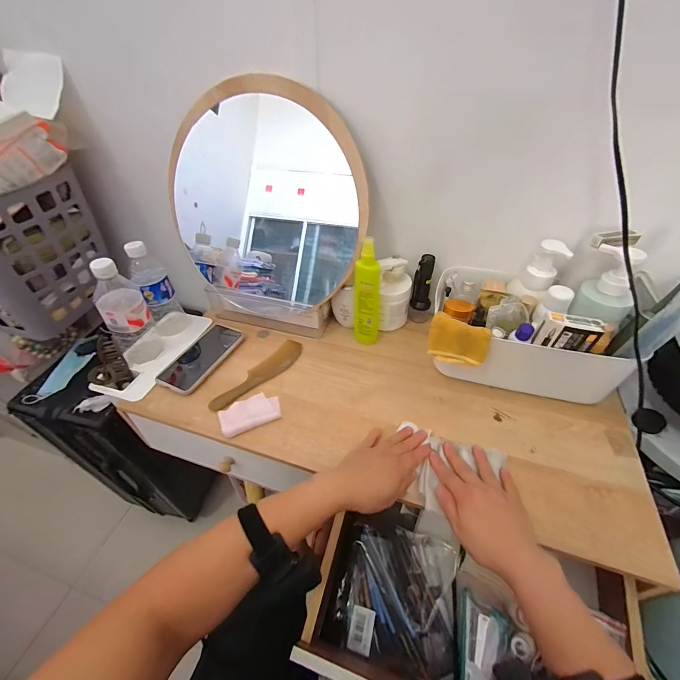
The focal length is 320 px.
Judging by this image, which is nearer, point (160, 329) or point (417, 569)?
point (417, 569)

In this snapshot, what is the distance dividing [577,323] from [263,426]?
47.0cm

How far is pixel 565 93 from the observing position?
43.5 cm

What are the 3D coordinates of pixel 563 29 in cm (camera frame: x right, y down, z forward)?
(27.3, -37.9, 39.5)

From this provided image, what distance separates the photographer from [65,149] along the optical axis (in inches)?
25.44

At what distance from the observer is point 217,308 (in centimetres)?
69.9

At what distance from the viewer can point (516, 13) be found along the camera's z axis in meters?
0.398

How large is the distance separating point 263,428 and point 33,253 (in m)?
0.582

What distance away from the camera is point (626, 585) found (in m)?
0.397

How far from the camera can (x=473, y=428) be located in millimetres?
498

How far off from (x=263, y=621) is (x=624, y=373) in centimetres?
63.3

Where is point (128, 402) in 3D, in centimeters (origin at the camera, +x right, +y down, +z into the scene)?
(-36.7, 10.8, 56.2)

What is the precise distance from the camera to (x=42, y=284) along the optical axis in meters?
0.662

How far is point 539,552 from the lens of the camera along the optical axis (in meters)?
0.330

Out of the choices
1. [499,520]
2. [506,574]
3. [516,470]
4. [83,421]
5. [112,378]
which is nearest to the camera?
[506,574]

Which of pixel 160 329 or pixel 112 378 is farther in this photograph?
pixel 160 329

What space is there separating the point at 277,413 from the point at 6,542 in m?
1.396

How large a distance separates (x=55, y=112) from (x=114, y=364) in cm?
48.8

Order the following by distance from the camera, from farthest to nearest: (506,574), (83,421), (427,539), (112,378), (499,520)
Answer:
1. (83,421)
2. (112,378)
3. (427,539)
4. (499,520)
5. (506,574)

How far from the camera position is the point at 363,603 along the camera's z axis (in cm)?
44.6

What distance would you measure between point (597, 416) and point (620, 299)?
0.615 ft

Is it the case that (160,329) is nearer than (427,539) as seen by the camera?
No

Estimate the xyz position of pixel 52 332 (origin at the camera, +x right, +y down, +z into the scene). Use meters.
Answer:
(-0.656, -0.016, 0.738)
